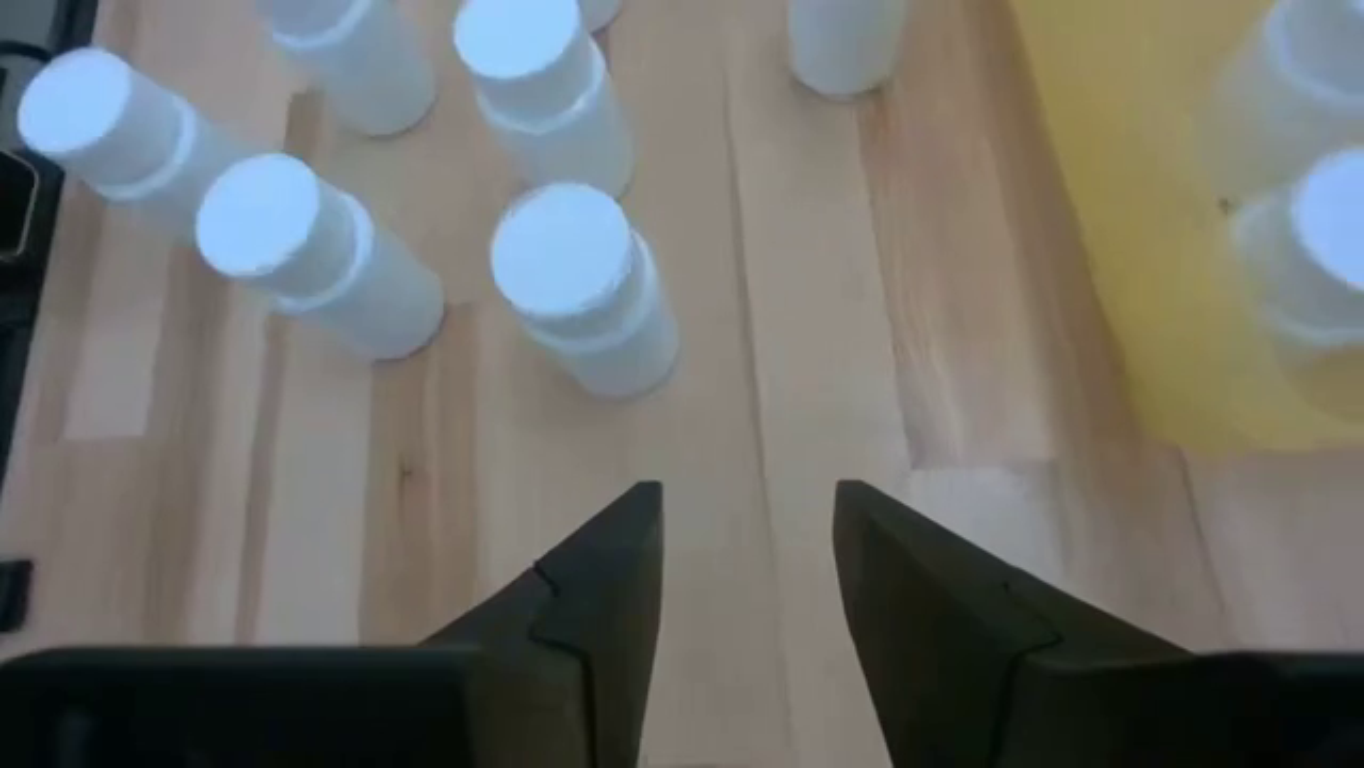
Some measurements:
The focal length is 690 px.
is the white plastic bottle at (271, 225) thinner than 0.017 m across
no
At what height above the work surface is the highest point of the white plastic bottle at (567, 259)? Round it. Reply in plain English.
The top of the white plastic bottle at (567, 259) is 0.07 m above the work surface.
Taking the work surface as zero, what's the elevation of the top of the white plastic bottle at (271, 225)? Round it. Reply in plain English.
The top of the white plastic bottle at (271, 225) is 0.07 m above the work surface.
